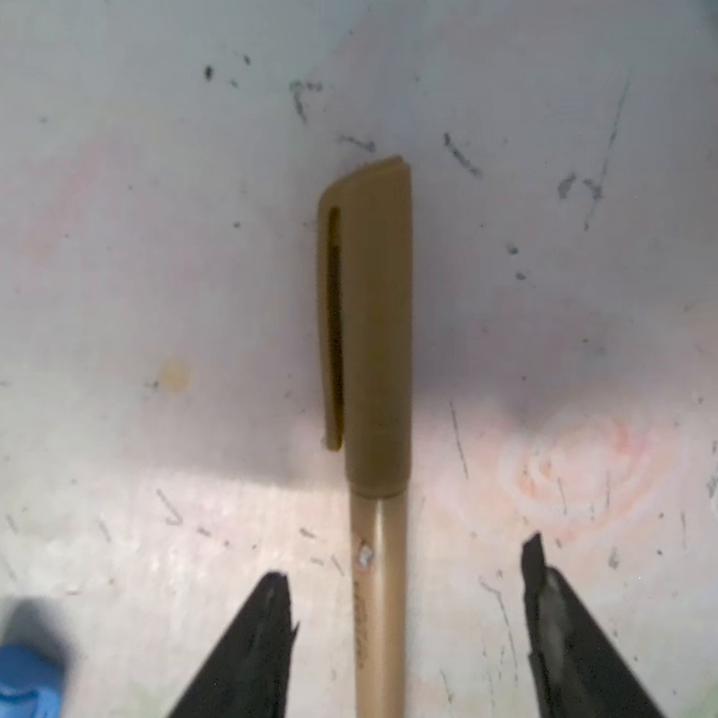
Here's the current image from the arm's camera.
Would denying that the blue cap seen at (11, 703) is to the left of the brown pen cap seen at (366, 203) be a mistake? yes
If the camera rolled a half turn around its lens axis, which side of the image would the blue cap seen at (11, 703) be on, right or left? right
